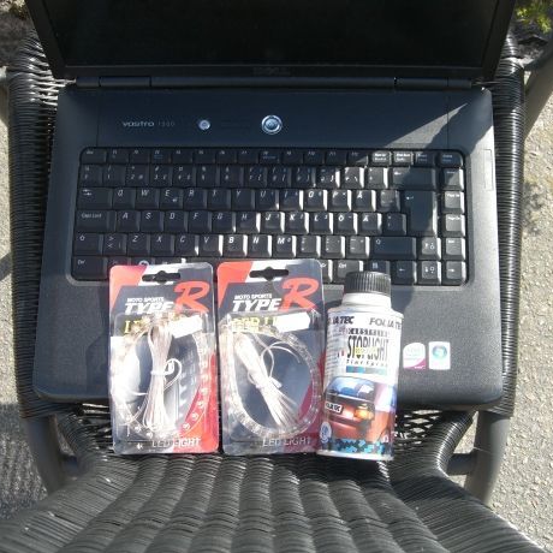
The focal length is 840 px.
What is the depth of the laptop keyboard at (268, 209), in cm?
66.7
